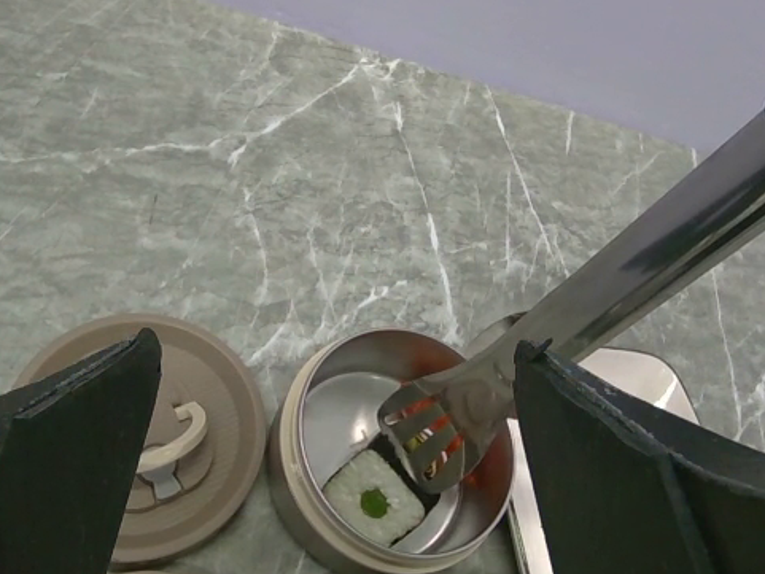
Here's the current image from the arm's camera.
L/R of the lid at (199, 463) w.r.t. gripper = left
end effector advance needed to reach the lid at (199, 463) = 3.2 centimeters
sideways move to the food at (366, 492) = right 0.9 centimeters
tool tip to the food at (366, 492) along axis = 2.3 centimeters
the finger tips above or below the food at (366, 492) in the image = above
